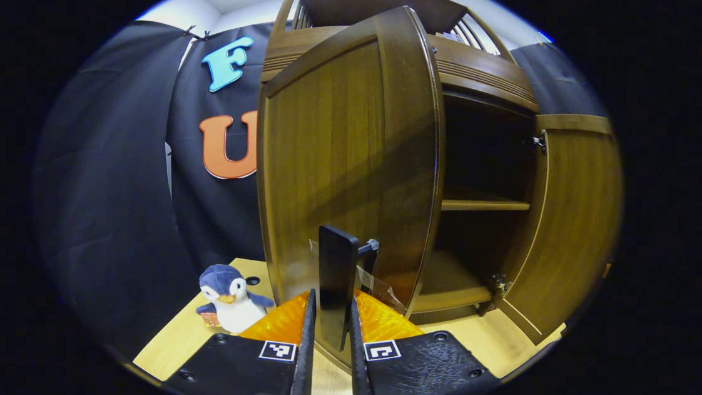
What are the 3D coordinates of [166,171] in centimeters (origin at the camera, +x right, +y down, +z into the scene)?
(-70.9, -12.2, 52.1)

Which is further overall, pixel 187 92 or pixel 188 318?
pixel 187 92

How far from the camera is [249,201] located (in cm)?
72.3

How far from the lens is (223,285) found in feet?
0.936

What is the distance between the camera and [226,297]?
11.11 inches

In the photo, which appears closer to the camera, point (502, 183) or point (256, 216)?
point (502, 183)

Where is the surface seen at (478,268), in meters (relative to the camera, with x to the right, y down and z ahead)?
(0.401, 0.244, 0.493)

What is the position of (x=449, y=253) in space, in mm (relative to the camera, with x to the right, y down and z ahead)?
(370, 232, 654)

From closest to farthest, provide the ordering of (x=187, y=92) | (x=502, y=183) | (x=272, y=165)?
(x=272, y=165)
(x=502, y=183)
(x=187, y=92)

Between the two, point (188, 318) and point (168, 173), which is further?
point (168, 173)

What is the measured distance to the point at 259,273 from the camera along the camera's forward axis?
652 mm

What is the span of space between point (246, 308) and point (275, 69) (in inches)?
20.82

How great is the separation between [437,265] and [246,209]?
29.58 inches

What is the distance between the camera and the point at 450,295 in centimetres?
41.8

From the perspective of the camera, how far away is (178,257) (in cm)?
56.1

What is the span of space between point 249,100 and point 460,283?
40.90 inches

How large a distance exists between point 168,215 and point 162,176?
17.3cm

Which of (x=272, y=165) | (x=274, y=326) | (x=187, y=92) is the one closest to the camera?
(x=274, y=326)

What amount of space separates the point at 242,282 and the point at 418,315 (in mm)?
458

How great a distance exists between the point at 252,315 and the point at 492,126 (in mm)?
801

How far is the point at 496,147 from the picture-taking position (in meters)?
0.420

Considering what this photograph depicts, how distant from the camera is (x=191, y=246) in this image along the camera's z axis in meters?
0.652

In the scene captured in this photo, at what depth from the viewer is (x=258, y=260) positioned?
0.789 m
